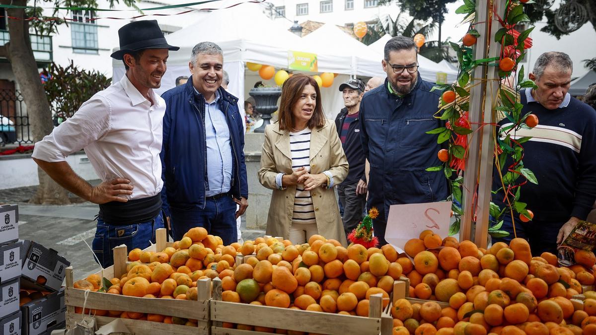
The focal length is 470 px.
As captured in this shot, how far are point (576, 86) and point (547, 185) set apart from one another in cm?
1196

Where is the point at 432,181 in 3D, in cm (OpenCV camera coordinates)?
(88, 9, 308)

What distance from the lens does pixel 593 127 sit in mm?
2904

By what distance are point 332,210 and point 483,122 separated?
59.2 inches

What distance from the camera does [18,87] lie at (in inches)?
912

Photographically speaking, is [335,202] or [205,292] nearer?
[205,292]

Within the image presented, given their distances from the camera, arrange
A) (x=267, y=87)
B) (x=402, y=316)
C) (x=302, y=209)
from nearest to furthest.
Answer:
(x=402, y=316) < (x=302, y=209) < (x=267, y=87)

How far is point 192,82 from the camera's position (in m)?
3.31

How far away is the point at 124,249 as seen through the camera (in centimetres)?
228

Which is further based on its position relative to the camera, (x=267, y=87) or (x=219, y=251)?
(x=267, y=87)

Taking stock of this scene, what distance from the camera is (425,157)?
3059 mm

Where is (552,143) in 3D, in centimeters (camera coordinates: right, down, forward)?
(158, -15, 294)

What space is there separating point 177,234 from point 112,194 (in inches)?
39.3

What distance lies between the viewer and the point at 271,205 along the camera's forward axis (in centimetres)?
337

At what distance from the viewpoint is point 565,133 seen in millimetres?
2924

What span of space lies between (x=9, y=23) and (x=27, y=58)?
0.59 meters

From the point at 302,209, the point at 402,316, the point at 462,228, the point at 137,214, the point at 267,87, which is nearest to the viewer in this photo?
the point at 402,316

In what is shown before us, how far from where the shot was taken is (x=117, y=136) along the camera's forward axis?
2463 millimetres

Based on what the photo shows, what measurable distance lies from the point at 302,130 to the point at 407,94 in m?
0.78

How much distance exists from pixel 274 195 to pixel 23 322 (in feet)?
5.52

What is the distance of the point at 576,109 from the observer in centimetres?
296

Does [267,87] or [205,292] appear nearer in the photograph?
[205,292]

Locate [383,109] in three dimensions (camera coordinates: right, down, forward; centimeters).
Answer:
(58, -40, 322)
